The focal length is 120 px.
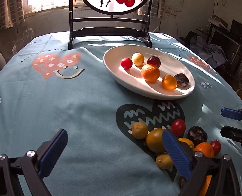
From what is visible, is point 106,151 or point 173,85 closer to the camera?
point 106,151

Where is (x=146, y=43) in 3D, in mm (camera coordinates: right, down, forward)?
(122, -255, 499)

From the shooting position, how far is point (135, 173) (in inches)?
5.45

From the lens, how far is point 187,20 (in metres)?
1.04

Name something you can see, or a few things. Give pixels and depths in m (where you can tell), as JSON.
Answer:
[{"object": "white oval plate", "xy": [114, 70]}, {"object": "dark fruit", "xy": [197, 134], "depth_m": 0.169}, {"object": "blue patterned tablecloth", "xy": [37, 108], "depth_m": 0.181}]

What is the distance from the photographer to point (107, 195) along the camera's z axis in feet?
0.36

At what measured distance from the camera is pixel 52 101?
0.20 metres

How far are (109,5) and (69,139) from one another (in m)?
0.49

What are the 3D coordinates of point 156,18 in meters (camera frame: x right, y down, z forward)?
(0.374, -0.812, 0.969)

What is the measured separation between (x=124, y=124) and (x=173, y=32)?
1.38m

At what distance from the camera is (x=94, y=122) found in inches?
7.43

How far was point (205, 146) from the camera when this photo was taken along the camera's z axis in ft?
0.46

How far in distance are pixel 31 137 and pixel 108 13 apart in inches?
19.60

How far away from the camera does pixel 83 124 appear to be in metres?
0.18

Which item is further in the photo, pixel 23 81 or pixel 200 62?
pixel 200 62

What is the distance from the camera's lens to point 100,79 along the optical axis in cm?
27.0

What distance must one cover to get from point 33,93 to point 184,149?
0.891ft

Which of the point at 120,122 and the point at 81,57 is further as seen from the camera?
the point at 81,57
